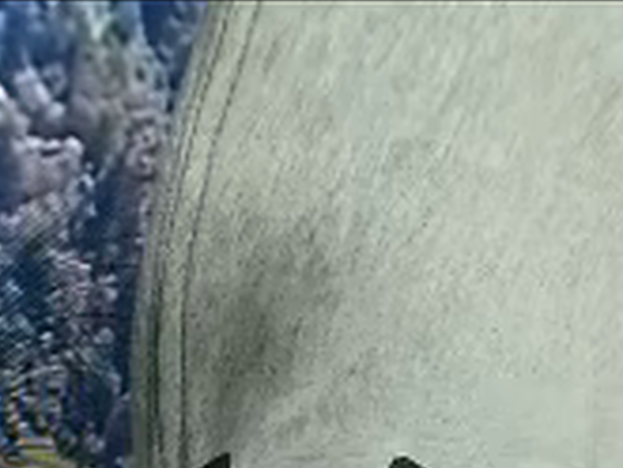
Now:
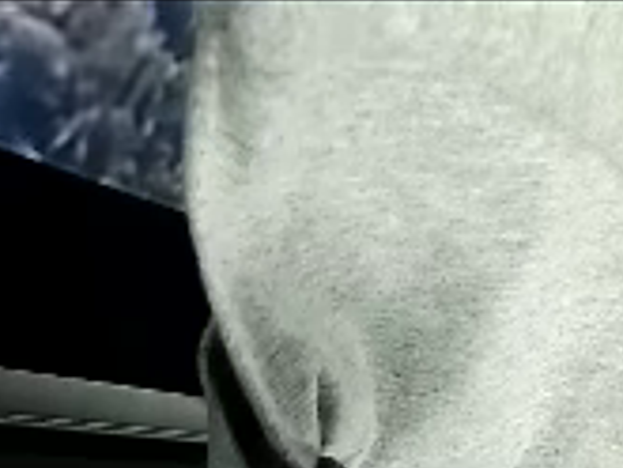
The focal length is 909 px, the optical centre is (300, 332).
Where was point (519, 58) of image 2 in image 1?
[412, 432]
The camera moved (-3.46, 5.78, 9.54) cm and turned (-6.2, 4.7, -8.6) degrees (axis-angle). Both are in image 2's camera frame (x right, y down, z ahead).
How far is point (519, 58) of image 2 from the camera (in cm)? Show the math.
In image 1: (412, 432)
Lens distortion: small
With the camera's turn undone = (412, 432) rotated by (6.2, -4.7, 8.6) degrees = (328, 343)
Shift in y = 343 − 58 = 285 px
Pixels from centre = 343 − 332 = 11 px
Depth = (focal length × move down − pixels from centre × move ahead) ÷ shift = (909 × 5.78 − 11 × 9.54) ÷ 285 = (5254.02 − 104.94) ÷ 285 = 5149.08 ÷ 285 = 18.1 cm
